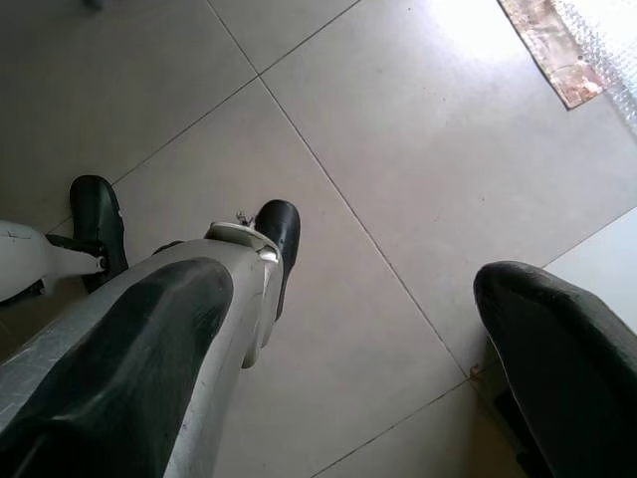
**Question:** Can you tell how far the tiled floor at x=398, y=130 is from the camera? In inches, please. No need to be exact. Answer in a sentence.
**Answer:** Measured from the camera, the tiled floor at x=398, y=130 is 24 inches away.

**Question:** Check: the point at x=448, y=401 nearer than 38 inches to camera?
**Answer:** Yes.

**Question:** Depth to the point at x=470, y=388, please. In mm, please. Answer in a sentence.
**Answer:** Looking through the camera, the point at x=470, y=388 is about 664 millimetres away.

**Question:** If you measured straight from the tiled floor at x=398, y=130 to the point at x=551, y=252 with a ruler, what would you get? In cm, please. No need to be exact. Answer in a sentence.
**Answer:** As the crow flies, the tiled floor at x=398, y=130 to the point at x=551, y=252 is 31 centimetres.

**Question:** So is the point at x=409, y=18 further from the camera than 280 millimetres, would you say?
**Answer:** Yes.

